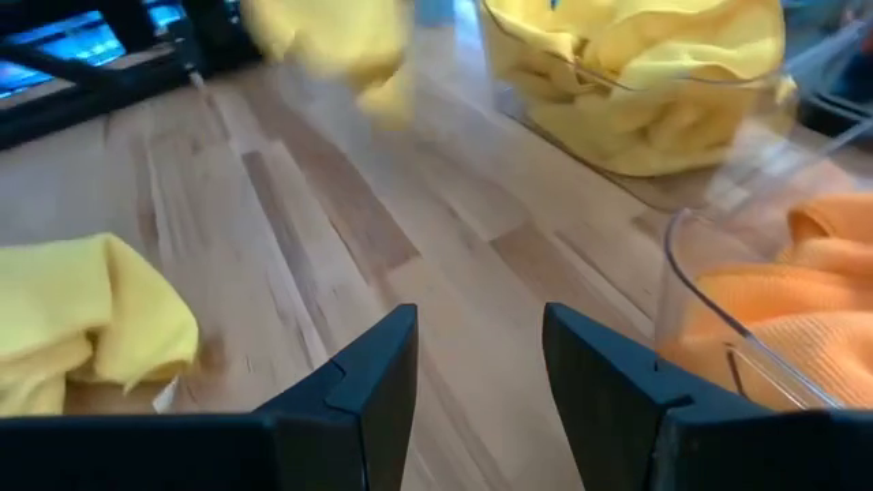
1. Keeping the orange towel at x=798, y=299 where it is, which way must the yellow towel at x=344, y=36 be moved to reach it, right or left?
Right.
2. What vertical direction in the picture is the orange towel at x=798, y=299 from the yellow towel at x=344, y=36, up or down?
Down.
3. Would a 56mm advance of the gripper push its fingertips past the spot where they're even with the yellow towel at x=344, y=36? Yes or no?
No.
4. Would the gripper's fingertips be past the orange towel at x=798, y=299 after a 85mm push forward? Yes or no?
Yes.
